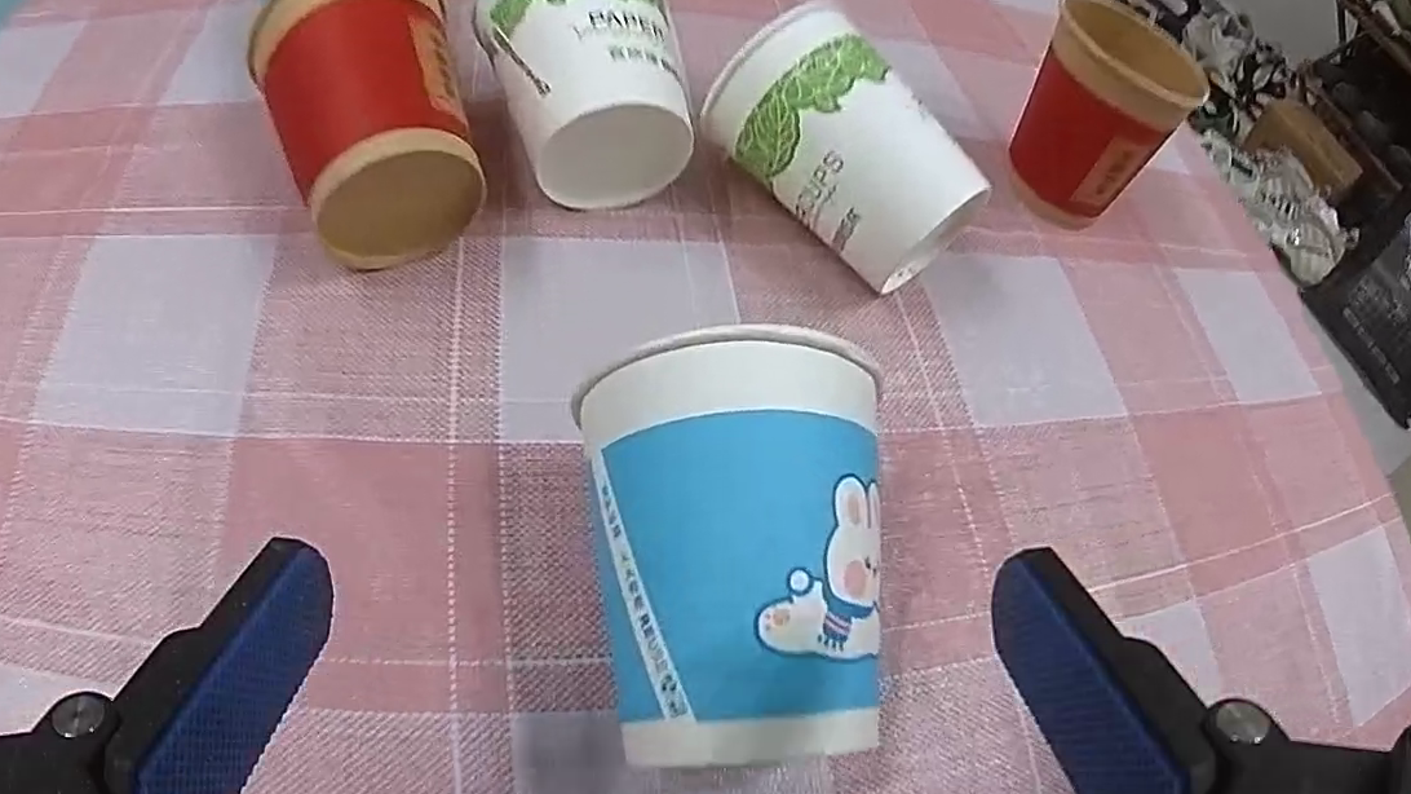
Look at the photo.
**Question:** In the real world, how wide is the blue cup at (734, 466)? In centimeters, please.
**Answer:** Looks like 6.0 centimeters.

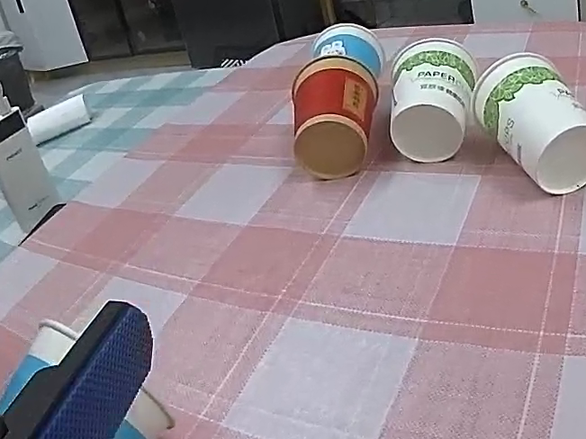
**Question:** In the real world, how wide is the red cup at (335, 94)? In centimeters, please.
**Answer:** Looks like 6.1 centimeters.

